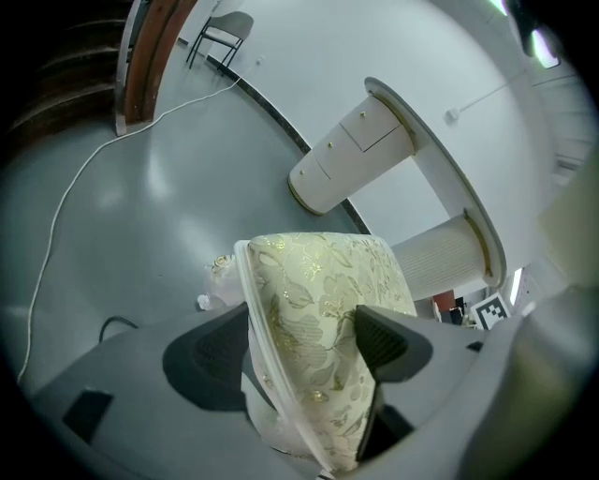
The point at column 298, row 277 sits 82 millimeters from the camera.
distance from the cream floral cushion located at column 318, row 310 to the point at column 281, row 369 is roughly 43 millimeters
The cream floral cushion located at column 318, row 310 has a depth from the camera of 77 millimeters.
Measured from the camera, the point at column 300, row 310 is 74 millimeters away.
